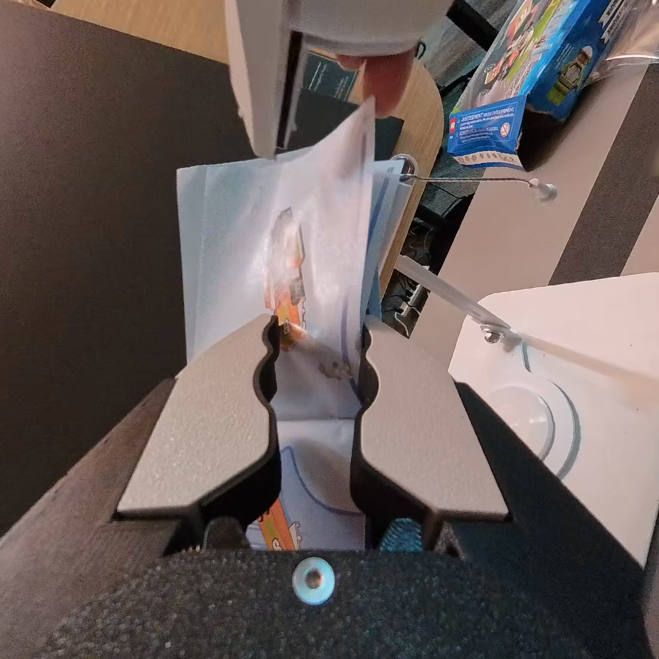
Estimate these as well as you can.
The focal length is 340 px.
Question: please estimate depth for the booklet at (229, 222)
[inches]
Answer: 6.9

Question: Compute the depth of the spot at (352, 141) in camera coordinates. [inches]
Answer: 4.9

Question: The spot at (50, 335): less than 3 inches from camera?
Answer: no

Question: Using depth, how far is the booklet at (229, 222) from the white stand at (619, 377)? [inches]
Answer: 9.3

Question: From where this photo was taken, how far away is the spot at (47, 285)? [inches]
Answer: 7.2

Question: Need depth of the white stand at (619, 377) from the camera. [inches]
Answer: 8.1

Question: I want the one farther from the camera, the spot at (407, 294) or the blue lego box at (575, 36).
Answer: spot at (407, 294)

